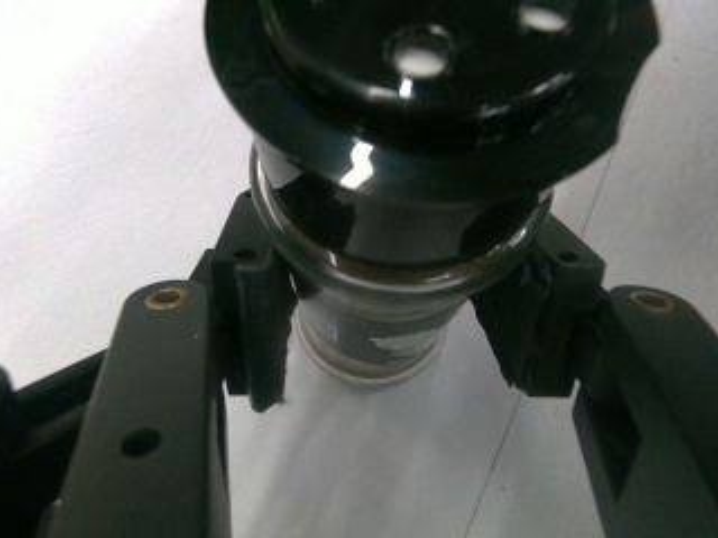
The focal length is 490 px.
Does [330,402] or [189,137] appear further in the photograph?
[189,137]

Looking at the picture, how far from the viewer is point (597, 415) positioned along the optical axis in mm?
61

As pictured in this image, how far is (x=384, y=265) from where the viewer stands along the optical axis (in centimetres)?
5.6

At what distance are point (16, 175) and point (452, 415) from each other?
0.509ft

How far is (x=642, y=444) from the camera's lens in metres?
0.05

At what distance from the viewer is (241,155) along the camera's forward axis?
0.527 ft

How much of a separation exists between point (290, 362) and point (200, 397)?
0.10m

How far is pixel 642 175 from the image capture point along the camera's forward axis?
16.1cm

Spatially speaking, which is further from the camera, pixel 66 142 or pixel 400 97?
pixel 66 142

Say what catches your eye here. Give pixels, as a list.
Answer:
- small glass shaker jar (380, 326)

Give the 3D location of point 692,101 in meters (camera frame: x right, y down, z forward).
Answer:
(0.118, -0.059, 0.173)

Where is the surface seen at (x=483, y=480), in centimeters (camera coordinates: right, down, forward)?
(3.2, 5.4, 12.4)

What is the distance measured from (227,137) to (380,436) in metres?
0.11

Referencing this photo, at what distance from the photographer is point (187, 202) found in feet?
0.50

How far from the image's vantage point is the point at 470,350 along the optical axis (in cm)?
13.7

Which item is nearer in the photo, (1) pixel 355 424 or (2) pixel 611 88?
(2) pixel 611 88

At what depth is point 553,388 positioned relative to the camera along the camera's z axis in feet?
0.24

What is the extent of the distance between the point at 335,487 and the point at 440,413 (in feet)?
0.11
